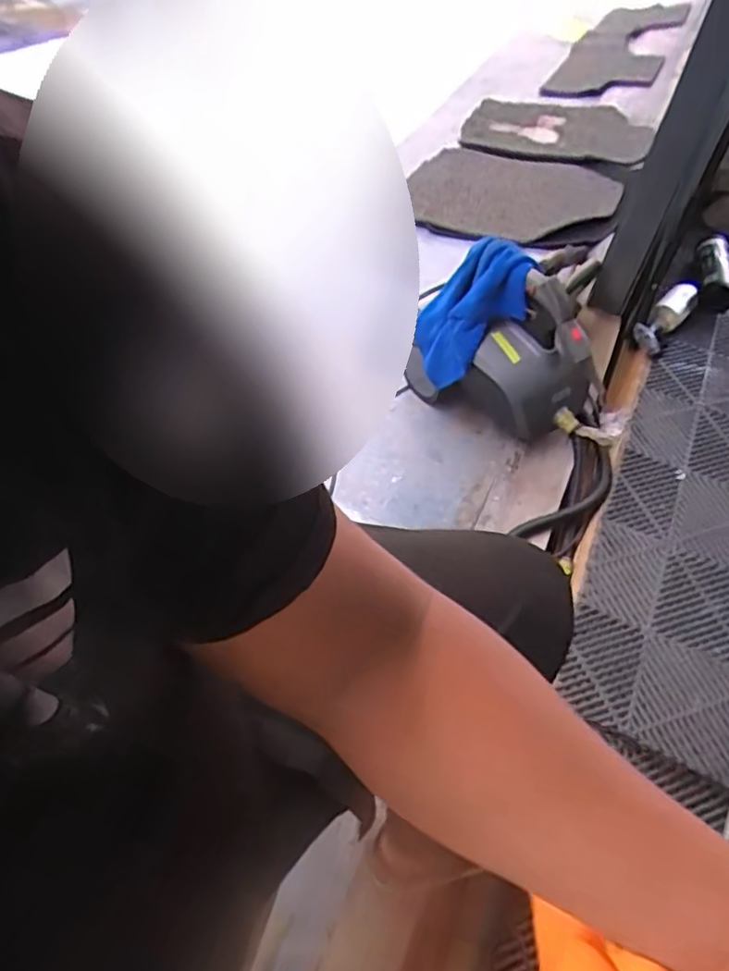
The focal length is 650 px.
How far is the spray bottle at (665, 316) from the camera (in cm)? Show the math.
Edge pixels: (691, 283), (640, 350)
Physical size ≈ 19.2 cm
Size in pixels = √((691 − 640)² + (350 − 283)²) = 84 px
Depth = focal length × physical size ÷ size in pixels = 650 × 19.2 ÷ 84 = 148.6 cm
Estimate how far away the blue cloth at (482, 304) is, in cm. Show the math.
Edge pixels: (524, 251), (424, 377)
Physical size ≈ 30.5 cm
Size in pixels = √((524 − 424)² + (377 − 251)²) = 161 px
Depth = focal length × physical size ÷ size in pixels = 650 × 30.5 ÷ 161 = 123.1 cm
